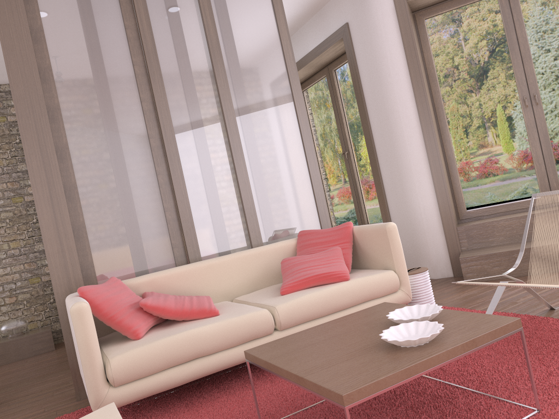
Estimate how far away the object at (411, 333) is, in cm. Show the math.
Endpoints: (381, 338), (444, 328)
Actual span ≈ 24.8 cm
Span in the image = √((444 - 381)² + (338 - 328)²) = 64 px
Focal length ≈ 480 px
Depth = focal length × actual span / span in the image = 480 × 24.8 / 64 = 186.0 cm
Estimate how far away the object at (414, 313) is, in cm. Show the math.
Endpoints: (386, 315), (442, 310)
Actual span ≈ 24.8 cm
Span in the image = √((442 - 386)² + (315 - 310)²) = 56 px
Depth = focal length × actual span / span in the image = 480 × 24.8 / 56 = 212.6 cm
